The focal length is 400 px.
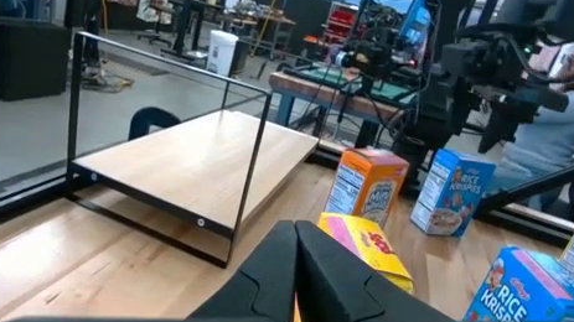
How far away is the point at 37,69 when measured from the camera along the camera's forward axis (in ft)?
9.993

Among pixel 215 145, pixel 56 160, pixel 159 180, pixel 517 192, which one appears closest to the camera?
pixel 159 180

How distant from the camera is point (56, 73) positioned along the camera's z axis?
3.227m

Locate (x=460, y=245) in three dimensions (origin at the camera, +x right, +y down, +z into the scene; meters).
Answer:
(0.249, 0.123, 0.591)

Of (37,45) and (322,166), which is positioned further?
(37,45)

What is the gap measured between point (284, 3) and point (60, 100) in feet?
7.271

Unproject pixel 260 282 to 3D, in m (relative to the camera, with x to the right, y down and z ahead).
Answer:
(-0.005, 0.021, 0.069)

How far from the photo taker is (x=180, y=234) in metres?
0.419

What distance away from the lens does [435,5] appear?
0.723 metres

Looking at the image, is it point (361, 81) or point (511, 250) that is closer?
point (511, 250)

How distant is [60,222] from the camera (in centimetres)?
38.2

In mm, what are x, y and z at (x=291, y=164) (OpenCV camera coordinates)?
(6, 5, 594)

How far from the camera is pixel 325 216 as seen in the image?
27.7cm

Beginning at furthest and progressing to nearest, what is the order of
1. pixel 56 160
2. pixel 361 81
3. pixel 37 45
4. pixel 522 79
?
pixel 37 45, pixel 56 160, pixel 361 81, pixel 522 79

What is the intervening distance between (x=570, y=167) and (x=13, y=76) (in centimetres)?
339.2

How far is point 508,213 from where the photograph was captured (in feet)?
2.400

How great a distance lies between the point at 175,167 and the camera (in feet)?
1.549

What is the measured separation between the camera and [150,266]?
0.359 metres

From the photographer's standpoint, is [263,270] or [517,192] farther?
[517,192]

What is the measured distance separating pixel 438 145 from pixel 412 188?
87 millimetres

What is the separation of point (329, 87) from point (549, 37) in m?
1.317

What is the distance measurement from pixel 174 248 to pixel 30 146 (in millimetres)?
2469

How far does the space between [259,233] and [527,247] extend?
45.6 centimetres
